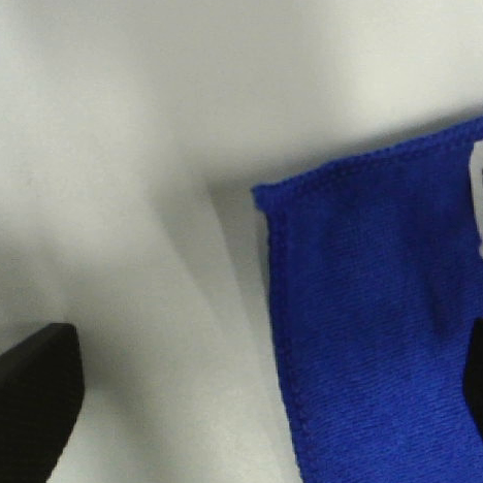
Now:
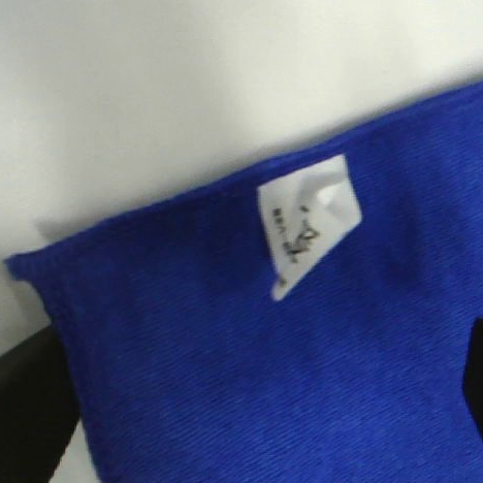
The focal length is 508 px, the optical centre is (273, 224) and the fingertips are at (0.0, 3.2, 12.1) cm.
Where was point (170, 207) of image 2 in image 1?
[389, 156]
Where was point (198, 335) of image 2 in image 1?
[389, 285]
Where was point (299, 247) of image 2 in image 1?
out of view
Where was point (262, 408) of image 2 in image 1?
[441, 366]
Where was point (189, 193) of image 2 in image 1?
[406, 144]
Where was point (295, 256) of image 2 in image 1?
out of view
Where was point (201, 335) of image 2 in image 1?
[392, 286]
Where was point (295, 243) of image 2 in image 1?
out of view
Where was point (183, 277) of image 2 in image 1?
[385, 226]
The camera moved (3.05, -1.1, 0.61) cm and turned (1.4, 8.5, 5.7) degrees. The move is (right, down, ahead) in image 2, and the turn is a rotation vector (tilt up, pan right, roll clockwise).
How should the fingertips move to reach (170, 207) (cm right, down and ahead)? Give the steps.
Same point in image 1: (389, 156)
Lens distortion: small
Without the rotation = (389, 156) rotated by (-1.4, -8.5, -5.7) degrees = (305, 163)
Parallax in x = 305 − 170 = 135 px
Pixels from centre = 305 − 273 = 32 px
Depth = (focal length × move right − pixels from centre × move ahead) / parallax = (508 × 3.05 − 32 × 0.61) / 135 = (1549.4 − 19.52) / 135 = 1529.88 / 135 = 11.3 cm
Right of the camera = (x − centre x) × depth / focal length = (170 − 273) × 11.3 / 508 = -2.3 cm
Down from the camera = (y − centre y) × depth / focal length = (207 − 224) × 11.3 / 508 = -0.4 cm
From the fingertips = (right, down, depth) − fingertips = (-2.3, -0.4, 11.3) − (0.0, 3.2, 12.1) = (-2.3, -3.6, -0.8) cm
If I closed now, would that point be between the fingertips? no
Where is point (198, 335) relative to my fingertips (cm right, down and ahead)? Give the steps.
Same point in image 1: (389, 285)
Lens distortion: small
Without the rotation = (389, 285) rotated by (-1.4, -8.5, -5.7) degrees = (318, 288)
Parallax in x = 318 − 198 = 120 px
Pixels from centre = 318 − 273 = 45 px
Depth = (focal length × move right − pixels from centre × move ahead) / parallax = (508 × 3.05 − 45 × 0.61) / 120 = (1549.4 − 27.45) / 120 = 1521.95 / 120 = 12.7 cm
Right of the camera = (x − centre x) × depth / focal length = (198 − 273) × 12.7 / 508 = -1.9 cm
Down from the camera = (y − centre y) × depth / focal length = (335 − 224) × 12.7 / 508 = 2.8 cm
From the fingertips = (right, down, depth) − fingertips = (-1.9, 2.8, 12.7) − (0.0, 3.2, 12.1) = (-1.9, -0.4, 0.6) cm
If I closed now, would that point be between the fingertips? maybe
